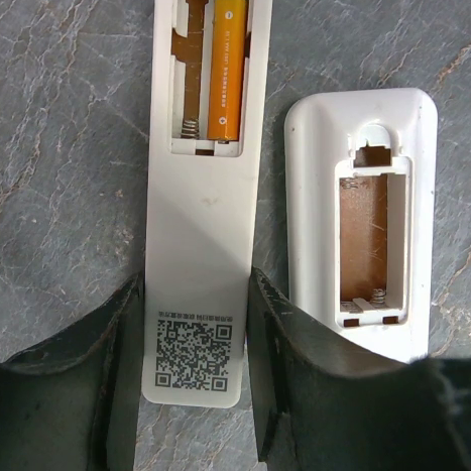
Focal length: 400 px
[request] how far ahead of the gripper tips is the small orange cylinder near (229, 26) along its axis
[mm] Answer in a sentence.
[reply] In the gripper's forward direction, the gap from the tips to the small orange cylinder near (229, 26) measures 44 mm.
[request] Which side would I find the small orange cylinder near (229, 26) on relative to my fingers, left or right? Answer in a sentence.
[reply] Relative to the end effector, the small orange cylinder near (229, 26) falls on the right.
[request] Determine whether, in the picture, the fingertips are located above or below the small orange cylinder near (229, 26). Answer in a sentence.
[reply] In the picture, the fingertips are below the small orange cylinder near (229, 26).
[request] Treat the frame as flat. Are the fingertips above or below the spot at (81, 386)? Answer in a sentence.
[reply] In the frame, the fingertips are above the spot at (81, 386).
